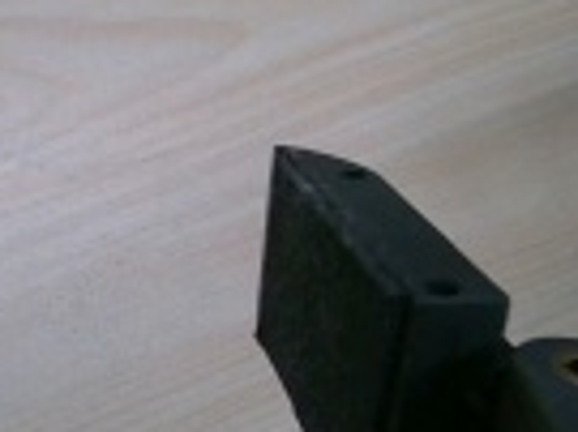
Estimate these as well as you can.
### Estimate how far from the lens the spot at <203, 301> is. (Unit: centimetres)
Roughly 20.5 cm from the viewpoint.

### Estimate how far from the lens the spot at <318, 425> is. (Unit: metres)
I'd estimate 0.100 m.

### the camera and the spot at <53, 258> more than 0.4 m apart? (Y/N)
N.

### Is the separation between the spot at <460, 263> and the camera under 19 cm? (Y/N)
Y.

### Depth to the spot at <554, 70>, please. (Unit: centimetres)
The depth is 29.7 cm.

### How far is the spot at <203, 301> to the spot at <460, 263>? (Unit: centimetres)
My estimate is 11.9 cm.

